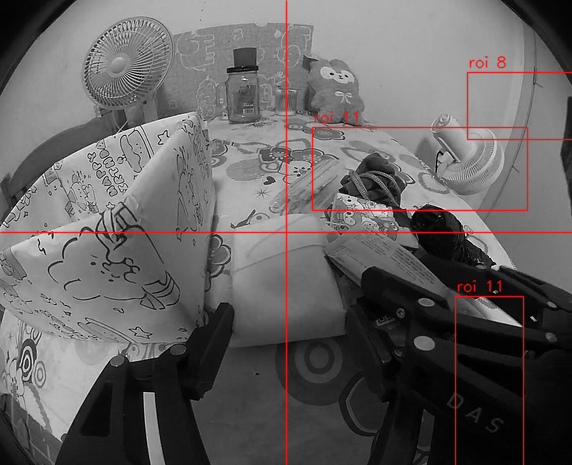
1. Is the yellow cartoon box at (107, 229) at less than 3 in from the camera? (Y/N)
Y
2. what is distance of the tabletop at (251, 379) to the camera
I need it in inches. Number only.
4.2
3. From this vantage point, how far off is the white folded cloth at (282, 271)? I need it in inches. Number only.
5.2
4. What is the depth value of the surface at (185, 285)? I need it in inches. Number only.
3.8
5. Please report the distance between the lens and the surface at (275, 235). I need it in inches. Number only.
5.9
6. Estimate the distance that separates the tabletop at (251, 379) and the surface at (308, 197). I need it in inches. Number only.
6.4
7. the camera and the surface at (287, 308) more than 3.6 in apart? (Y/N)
Y
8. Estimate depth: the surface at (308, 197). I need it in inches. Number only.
8.1
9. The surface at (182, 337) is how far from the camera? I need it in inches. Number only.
4.2
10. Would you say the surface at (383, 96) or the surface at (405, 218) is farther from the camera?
surface at (383, 96)
